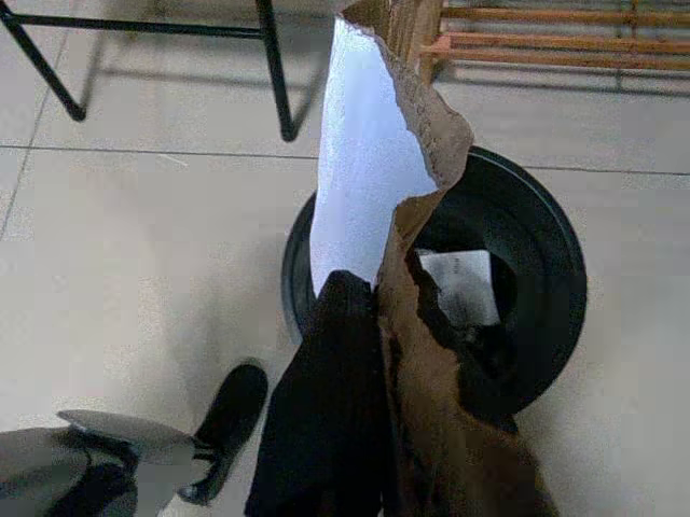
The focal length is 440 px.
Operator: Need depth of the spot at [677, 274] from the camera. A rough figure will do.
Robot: around 567 millimetres
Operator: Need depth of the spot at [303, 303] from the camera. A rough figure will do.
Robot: around 406 millimetres
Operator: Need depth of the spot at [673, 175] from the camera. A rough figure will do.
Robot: around 593 millimetres
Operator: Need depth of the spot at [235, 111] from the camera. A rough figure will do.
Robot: around 705 millimetres
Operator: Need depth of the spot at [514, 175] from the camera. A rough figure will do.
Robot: around 378 millimetres
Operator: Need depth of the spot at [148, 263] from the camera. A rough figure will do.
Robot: around 659 millimetres
